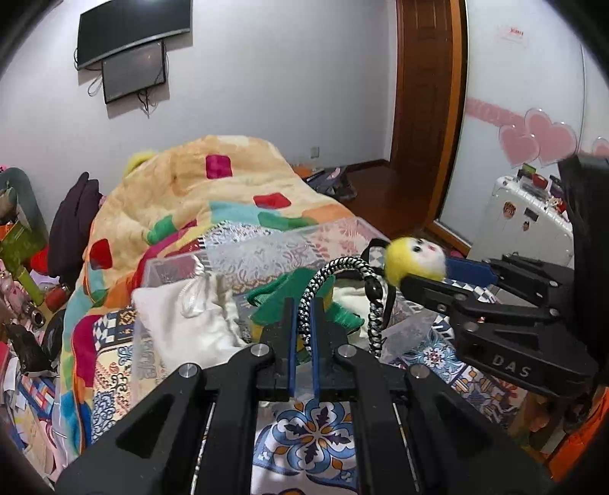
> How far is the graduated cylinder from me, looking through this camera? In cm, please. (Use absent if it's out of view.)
absent
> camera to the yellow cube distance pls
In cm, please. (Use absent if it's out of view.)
absent
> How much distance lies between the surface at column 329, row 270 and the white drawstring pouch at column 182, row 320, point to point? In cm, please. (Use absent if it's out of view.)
9.4
